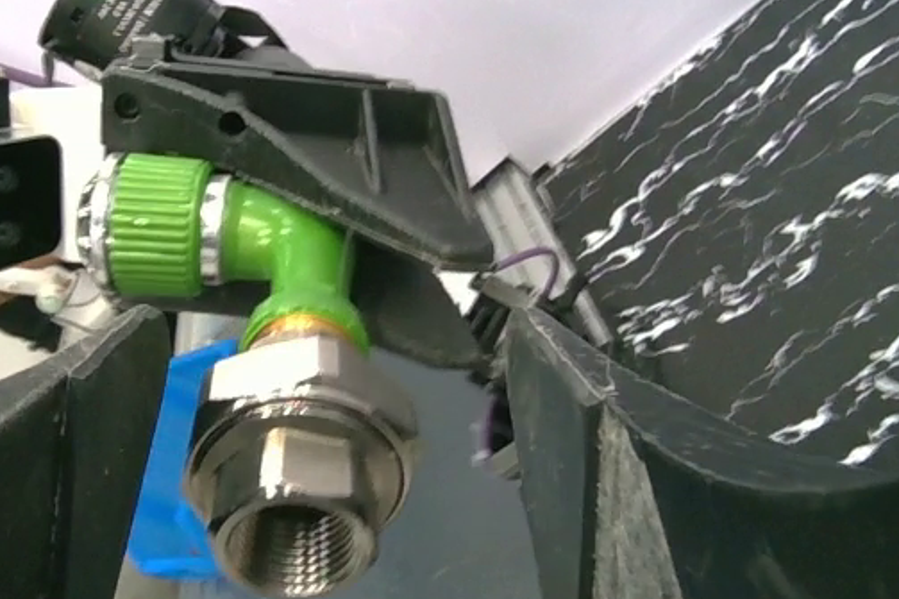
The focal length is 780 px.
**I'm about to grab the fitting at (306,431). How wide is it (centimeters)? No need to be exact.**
4 cm.

